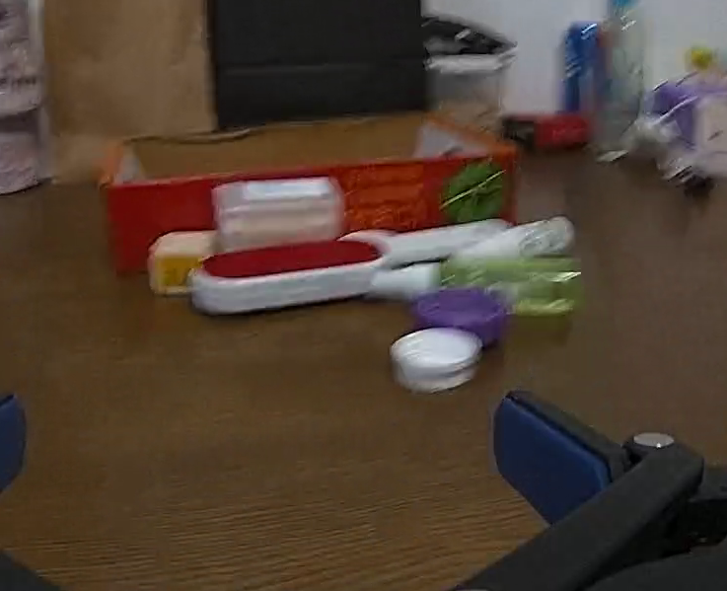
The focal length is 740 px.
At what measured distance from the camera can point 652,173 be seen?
0.806 meters

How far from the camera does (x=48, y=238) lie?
629 mm

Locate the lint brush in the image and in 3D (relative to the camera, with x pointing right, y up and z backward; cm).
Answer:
(295,270), at (-4.3, 1.6, -46.3)

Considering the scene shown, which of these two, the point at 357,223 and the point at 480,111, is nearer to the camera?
the point at 357,223

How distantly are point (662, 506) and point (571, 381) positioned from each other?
0.997ft

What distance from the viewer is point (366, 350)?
0.418m

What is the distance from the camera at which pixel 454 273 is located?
455 millimetres

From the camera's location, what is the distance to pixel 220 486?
300 mm

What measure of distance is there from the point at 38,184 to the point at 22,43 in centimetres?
17.5

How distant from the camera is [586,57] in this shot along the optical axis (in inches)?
38.16

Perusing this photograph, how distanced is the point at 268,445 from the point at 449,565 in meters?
0.109

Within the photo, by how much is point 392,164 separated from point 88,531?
0.373 m

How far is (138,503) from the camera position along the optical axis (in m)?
0.287

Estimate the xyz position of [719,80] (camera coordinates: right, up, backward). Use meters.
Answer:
(0.556, 0.310, -1.001)

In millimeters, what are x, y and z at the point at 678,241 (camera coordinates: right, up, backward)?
(269, 40, -585)

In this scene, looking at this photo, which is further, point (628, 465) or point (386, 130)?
point (386, 130)

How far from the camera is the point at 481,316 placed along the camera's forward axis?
0.410m
